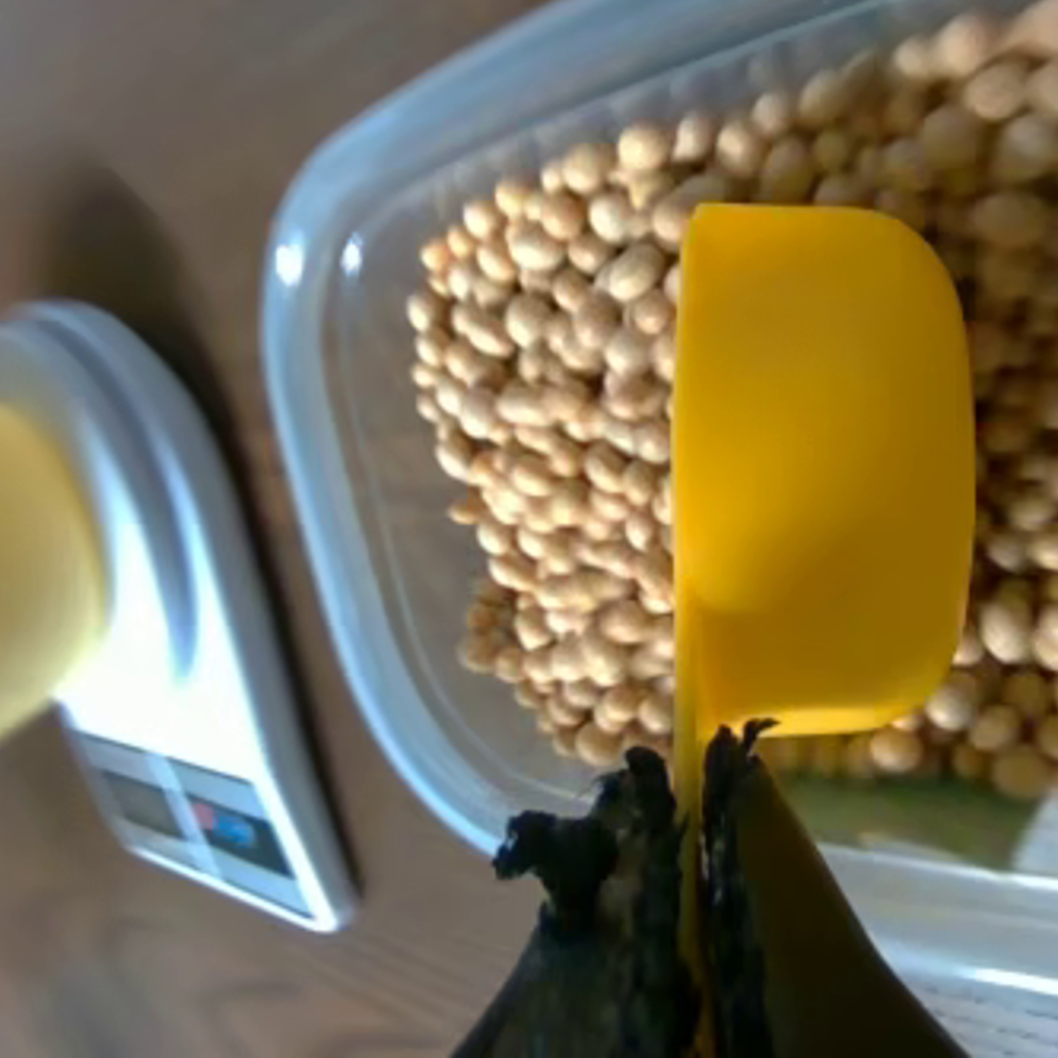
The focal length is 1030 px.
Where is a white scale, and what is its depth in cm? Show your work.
Position in the image: (179, 703)
Endpoints: (46, 307), (250, 902)
Size in pixels = sqrt((250 - 46)^2 + (902 - 307)^2) = 629 px
Physical size ≈ 21.9 cm
Distance from the camera = focal length * physical size / size in pixels = 1030 * 21.9 / 629 = 35.9 cm
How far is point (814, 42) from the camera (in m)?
0.118
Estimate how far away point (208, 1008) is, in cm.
46.9
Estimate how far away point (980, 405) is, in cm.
12.5
